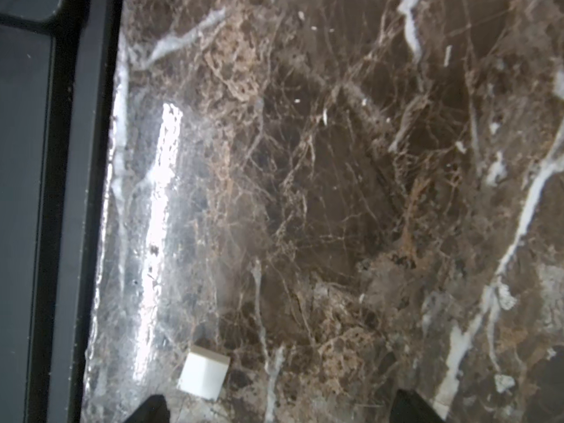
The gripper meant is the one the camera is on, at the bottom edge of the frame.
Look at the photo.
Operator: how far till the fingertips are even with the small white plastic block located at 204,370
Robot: 26 millimetres ahead.
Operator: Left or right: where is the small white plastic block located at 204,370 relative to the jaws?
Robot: From what I can see, left.
